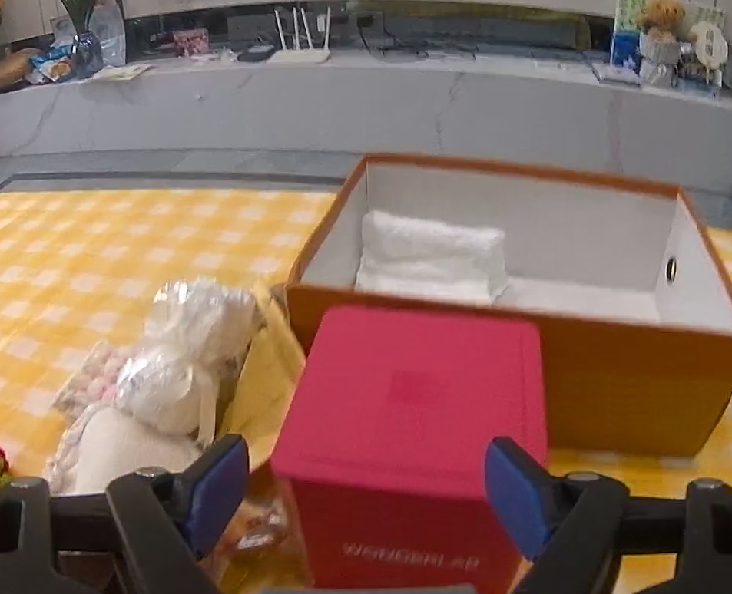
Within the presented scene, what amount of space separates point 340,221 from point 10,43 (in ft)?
8.627

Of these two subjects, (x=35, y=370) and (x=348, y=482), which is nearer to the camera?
(x=348, y=482)

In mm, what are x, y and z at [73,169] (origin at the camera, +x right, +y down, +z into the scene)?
(-1123, -495, 1976)

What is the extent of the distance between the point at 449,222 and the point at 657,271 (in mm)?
208

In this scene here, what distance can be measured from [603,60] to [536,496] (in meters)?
2.031

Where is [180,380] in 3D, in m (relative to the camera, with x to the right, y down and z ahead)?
(-0.109, 0.049, 0.325)

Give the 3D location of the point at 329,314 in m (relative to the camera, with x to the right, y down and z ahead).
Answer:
(-0.021, 0.010, 0.323)

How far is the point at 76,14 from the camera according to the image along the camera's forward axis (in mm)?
1889

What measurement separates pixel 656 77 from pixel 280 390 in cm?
173.6

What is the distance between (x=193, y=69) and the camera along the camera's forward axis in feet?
6.069

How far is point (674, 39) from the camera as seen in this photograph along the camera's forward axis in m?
1.515

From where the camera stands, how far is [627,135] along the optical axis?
1.630 metres

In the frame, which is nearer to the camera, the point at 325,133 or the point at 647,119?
the point at 647,119

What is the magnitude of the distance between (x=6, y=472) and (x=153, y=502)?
371mm

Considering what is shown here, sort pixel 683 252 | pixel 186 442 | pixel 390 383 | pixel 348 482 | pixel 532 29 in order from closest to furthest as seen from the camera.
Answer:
pixel 348 482 → pixel 390 383 → pixel 186 442 → pixel 683 252 → pixel 532 29

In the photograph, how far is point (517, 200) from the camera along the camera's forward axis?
499 millimetres

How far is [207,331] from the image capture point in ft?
1.102

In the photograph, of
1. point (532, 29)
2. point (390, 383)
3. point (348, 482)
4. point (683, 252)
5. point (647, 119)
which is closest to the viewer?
point (348, 482)

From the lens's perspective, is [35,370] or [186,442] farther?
[35,370]

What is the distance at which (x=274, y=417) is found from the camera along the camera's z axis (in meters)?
0.368

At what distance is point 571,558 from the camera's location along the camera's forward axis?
0.068m

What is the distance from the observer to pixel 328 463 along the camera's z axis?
23.9cm

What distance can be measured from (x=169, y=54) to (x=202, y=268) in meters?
1.865
